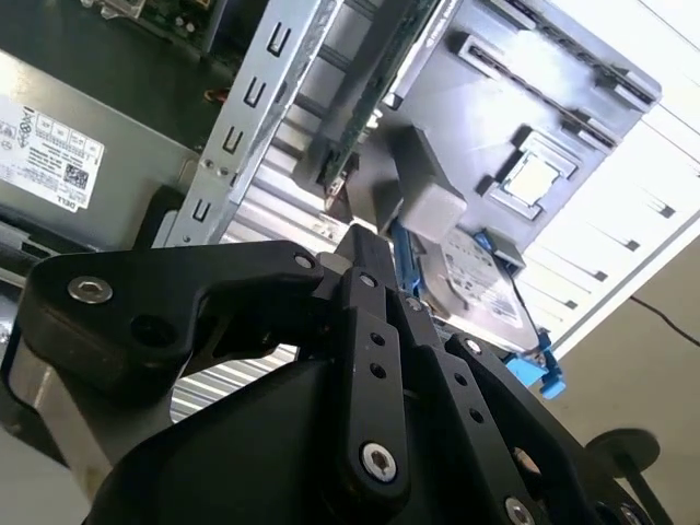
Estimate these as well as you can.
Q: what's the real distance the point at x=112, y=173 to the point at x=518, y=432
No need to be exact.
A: 20 centimetres
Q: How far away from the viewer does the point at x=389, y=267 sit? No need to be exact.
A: 14 centimetres
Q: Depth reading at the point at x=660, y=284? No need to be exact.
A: 117 centimetres
